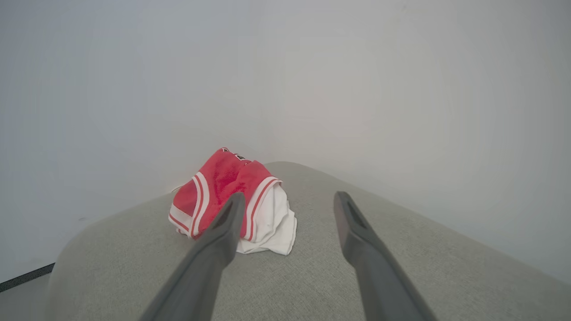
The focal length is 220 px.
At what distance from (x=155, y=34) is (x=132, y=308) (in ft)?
2.447

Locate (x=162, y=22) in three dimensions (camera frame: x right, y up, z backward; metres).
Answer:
(-0.377, 0.425, -0.667)

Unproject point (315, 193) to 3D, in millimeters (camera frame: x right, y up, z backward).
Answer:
(62, -67, -439)

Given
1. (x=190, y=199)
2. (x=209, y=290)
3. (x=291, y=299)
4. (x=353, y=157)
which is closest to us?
(x=209, y=290)

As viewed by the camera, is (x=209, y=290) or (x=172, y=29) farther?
(x=172, y=29)

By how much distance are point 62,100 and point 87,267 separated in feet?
1.832

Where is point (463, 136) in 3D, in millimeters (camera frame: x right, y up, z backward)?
(335, 43, -401)

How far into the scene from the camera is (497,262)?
0.282 m

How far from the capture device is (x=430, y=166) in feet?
1.508

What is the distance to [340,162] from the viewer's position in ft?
2.131

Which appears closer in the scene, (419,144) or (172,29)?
(419,144)

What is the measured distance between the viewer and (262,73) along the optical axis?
2.793 ft

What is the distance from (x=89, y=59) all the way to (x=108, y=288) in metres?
0.647

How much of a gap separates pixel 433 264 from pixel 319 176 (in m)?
0.280

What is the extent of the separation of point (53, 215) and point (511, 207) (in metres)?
1.187

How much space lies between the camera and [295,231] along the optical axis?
0.325 m

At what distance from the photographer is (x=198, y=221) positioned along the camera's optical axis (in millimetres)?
285

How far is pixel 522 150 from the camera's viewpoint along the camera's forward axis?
13.49 inches

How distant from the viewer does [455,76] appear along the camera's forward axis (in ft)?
1.277

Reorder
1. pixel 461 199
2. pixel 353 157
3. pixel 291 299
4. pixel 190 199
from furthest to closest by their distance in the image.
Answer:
pixel 353 157
pixel 461 199
pixel 190 199
pixel 291 299

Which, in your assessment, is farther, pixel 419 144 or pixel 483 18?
pixel 419 144

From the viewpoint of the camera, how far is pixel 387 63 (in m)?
0.472

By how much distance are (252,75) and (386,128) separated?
0.630m
